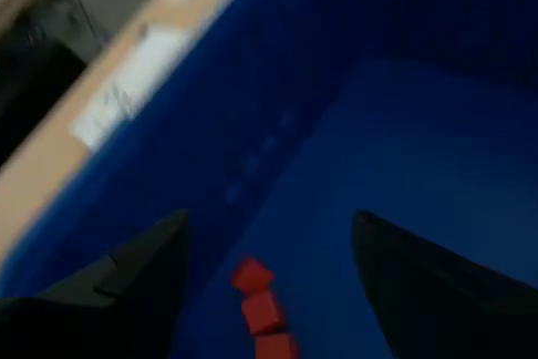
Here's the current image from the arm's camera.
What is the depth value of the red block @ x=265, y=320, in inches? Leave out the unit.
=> 12.4
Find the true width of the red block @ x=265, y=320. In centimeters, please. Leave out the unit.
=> 3.1
